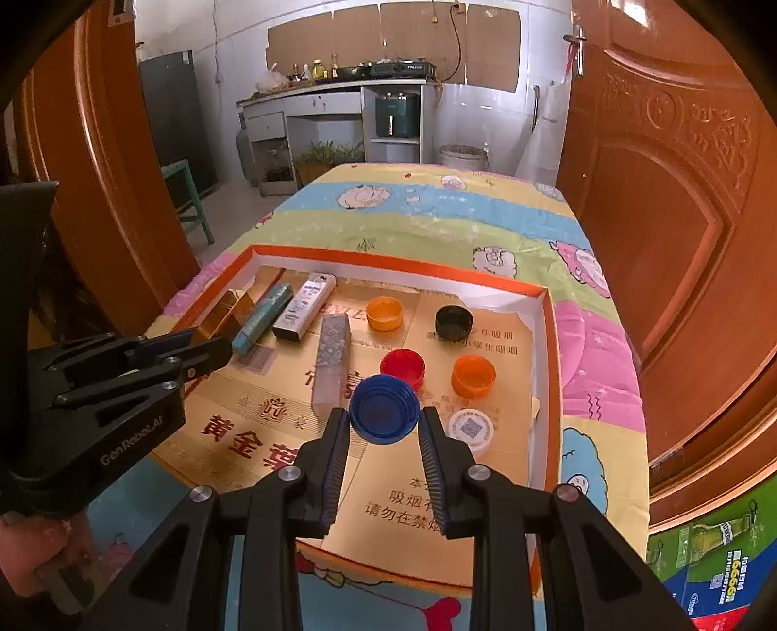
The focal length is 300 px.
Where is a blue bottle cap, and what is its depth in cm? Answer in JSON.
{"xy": [383, 407], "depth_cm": 12.6}
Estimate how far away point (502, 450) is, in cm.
16.8
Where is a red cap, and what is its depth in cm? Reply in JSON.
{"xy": [402, 367], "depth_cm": 20.6}
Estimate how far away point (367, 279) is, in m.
0.281
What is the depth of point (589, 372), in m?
0.205
